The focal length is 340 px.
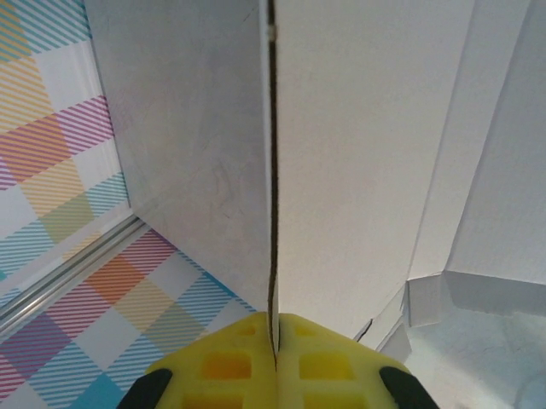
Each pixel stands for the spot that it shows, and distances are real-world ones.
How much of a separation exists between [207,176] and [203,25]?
0.690ft

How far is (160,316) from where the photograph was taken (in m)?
0.683

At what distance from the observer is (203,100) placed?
398 mm

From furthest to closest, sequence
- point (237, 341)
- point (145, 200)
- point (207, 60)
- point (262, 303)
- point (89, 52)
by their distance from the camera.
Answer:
point (145, 200) > point (262, 303) > point (89, 52) > point (207, 60) > point (237, 341)

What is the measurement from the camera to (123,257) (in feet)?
2.448

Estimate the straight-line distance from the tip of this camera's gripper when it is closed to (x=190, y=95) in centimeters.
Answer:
36.9

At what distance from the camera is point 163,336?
660mm

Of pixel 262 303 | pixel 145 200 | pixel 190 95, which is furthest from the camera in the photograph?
pixel 145 200

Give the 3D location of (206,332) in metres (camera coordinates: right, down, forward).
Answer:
(-0.128, 0.258, 0.678)

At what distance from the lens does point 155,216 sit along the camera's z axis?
693 millimetres

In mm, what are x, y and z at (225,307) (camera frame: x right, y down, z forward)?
(-93, 218, 718)

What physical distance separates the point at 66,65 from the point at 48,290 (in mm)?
441

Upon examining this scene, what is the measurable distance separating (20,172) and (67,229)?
0.571 feet

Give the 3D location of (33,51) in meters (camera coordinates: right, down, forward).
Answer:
(-0.296, -0.194, 0.417)

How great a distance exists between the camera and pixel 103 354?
0.621m

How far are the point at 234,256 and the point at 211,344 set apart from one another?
0.519 metres

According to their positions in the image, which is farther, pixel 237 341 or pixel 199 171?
pixel 199 171

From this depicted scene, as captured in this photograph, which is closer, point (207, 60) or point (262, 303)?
point (207, 60)

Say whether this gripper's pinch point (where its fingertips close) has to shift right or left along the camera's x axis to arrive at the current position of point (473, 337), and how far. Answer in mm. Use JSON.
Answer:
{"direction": "right", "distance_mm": 221}

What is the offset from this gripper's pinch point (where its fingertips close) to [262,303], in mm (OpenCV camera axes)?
(-14, 149, 535)

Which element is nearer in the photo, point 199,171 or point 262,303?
point 199,171

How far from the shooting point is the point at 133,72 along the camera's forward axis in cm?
44.7

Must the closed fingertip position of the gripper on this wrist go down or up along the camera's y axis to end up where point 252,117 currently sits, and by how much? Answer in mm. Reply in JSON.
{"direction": "up", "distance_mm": 132}

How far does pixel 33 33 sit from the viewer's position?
40.7 centimetres

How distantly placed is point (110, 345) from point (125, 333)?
3.3 cm

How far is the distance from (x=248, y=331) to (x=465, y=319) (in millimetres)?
359

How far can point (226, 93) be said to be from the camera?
36.8 cm
